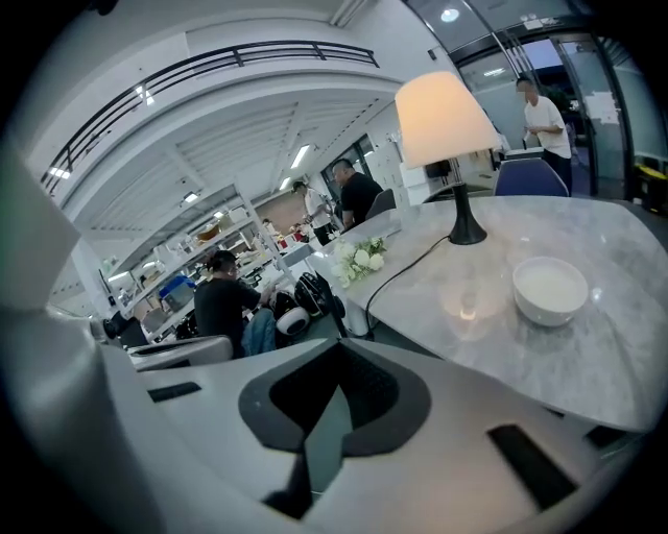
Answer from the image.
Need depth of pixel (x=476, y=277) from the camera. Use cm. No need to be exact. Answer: About 22 centimeters
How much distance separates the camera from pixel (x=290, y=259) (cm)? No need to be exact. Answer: About 256 centimeters
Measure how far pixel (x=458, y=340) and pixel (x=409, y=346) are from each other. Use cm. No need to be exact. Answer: About 88 centimeters
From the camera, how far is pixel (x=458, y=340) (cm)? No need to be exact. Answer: About 16 centimeters
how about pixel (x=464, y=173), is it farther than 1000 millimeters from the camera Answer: Yes
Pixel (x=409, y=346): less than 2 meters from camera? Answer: Yes
